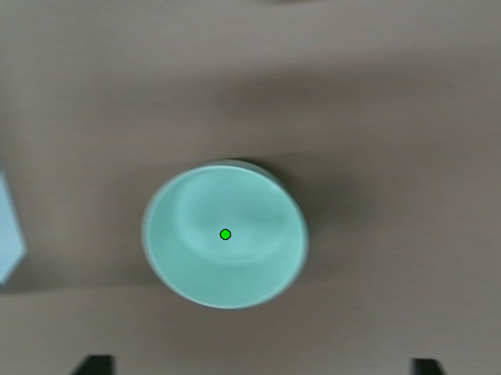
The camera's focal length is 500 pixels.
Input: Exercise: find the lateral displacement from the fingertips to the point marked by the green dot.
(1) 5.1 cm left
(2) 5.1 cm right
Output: 1
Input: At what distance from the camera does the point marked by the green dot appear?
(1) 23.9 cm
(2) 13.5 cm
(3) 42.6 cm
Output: 3
